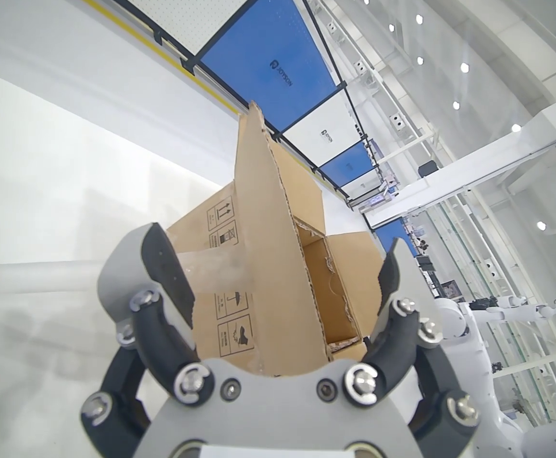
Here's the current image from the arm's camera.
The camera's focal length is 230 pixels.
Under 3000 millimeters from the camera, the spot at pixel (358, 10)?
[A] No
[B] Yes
A
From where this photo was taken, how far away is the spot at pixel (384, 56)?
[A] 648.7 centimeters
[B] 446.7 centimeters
A
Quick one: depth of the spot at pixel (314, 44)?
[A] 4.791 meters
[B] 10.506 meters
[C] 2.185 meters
C
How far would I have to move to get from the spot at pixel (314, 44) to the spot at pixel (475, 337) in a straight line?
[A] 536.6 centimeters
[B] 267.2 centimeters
B
